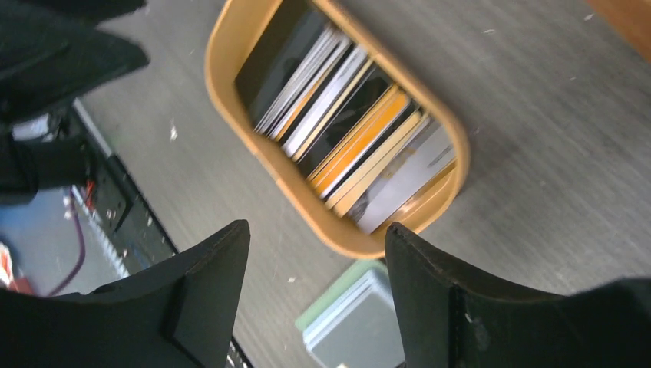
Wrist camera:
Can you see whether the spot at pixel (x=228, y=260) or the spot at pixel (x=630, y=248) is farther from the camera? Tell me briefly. That's the spot at pixel (x=630, y=248).
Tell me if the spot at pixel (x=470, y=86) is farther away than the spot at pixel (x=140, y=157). No
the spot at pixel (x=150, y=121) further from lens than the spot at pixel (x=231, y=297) Yes
